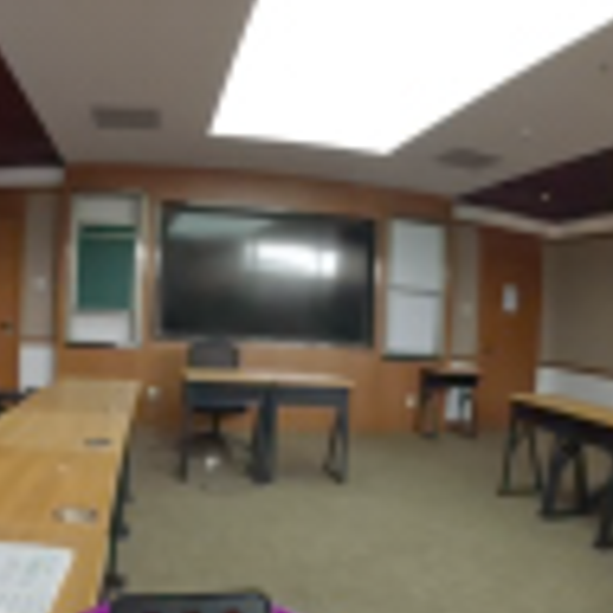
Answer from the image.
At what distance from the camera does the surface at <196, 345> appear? 4.8 m
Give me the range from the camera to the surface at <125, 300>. 5.3 m
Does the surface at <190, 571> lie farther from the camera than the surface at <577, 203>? no
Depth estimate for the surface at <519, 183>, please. 5.3 m
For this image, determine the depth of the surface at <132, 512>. 3.0 m
